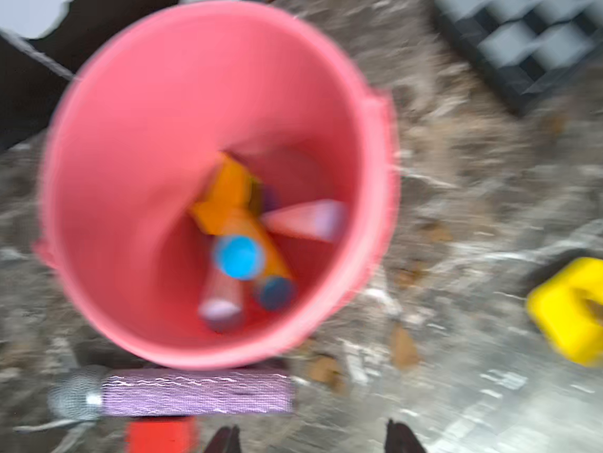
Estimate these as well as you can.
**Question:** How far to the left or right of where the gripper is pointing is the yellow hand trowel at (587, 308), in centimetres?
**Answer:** 25.9 right

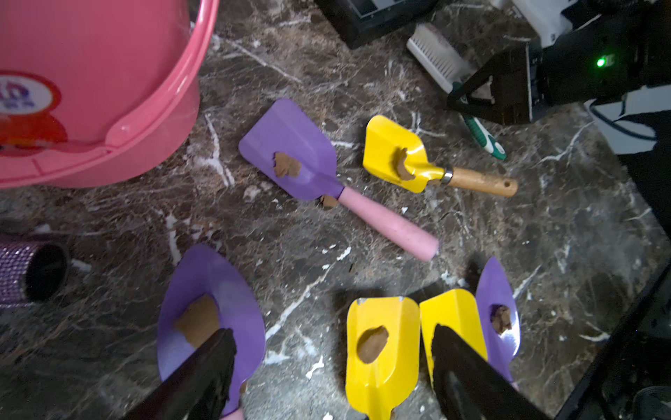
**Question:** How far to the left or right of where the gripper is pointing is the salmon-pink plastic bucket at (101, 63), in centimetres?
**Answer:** 9.9 left

